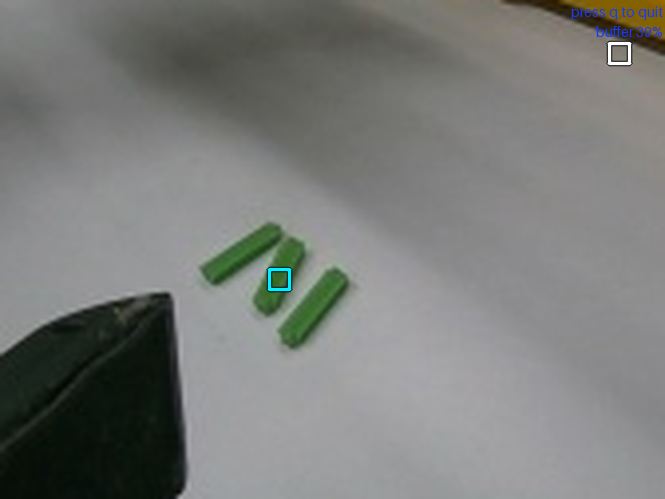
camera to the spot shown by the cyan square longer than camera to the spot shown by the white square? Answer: No
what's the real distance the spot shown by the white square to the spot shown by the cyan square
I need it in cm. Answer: Just about 15.0 cm.
